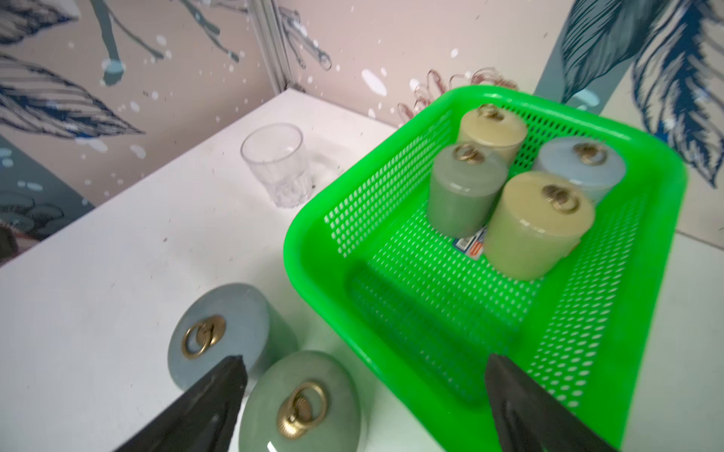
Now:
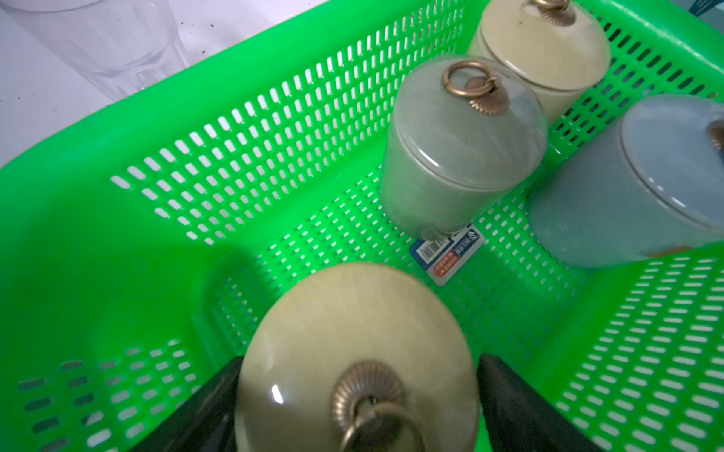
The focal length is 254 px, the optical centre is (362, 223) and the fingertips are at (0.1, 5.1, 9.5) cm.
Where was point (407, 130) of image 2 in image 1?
[443, 177]
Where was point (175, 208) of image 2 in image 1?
[337, 233]
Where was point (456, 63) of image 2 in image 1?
[456, 147]
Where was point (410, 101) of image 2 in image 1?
[441, 165]
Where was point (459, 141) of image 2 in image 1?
[468, 177]
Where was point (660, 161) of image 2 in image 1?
[557, 164]
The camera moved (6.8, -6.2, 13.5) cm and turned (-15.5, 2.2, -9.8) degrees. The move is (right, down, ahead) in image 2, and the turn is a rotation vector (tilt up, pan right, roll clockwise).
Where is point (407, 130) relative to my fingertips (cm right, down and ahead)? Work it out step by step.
Match in image 1: (443, 177)
Lens distortion: small, but non-square pixels can throw off triangulation
Depth by eye ≈ 12.3 cm
Right of the camera ≈ 2.2 cm
Down from the camera ≈ -4.2 cm
From the fingertips = (right, down, depth) − fingertips = (2.2, -4.2, 12.3) − (0.1, 5.1, 9.5) = (2.1, -9.3, 2.8) cm
Would closing now pinch that exact spot? no
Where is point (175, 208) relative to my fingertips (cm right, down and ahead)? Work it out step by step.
Match in image 1: (337, 233)
Lens distortion: small
Corrected for the turn = (337, 233) rotated by (15.5, -2.2, 9.8) degrees = (331, 158)
Shift in x = 331 − 175 = 156 px
Pixels from centre = 331 − 362 = -31 px
Depth = (focal length × move right − pixels from centre × move ahead) / shift = (254 × 6.8 − (-31) × 13.5) / 156 = (1727.2 − (-418.5)) / 156 = 2145.7 / 156 = 13.8 cm
Right of the camera = (x − centre x) × depth / focal length = (175 − 362) × 13.8 / 254 = -10.2 cm
Down from the camera = (y − centre y) × depth / focal length = (208 − 223) × 13.8 / 254 = -0.8 cm
From the fingertips = (right, down, depth) − fingertips = (-10.2, -0.8, 13.8) − (0.1, 5.1, 9.5) = (-10.3, -5.9, 4.3) cm
Would closing now pinch that exact spot? no
